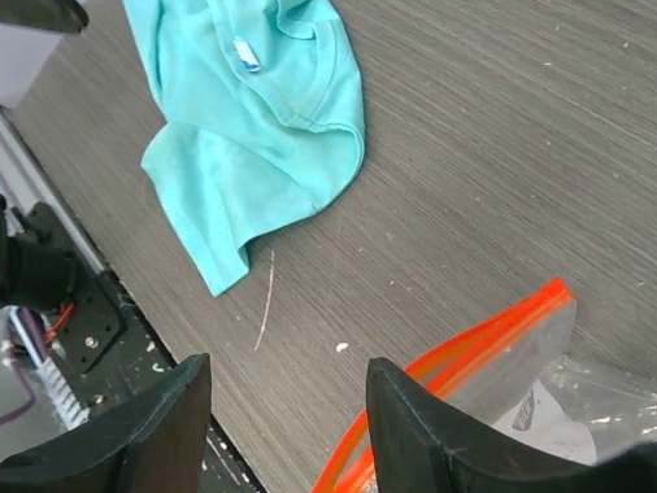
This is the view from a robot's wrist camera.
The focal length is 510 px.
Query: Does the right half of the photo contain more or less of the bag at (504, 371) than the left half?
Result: more
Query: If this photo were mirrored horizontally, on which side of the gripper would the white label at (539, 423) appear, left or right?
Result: left
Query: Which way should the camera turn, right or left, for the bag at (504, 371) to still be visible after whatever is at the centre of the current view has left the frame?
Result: right
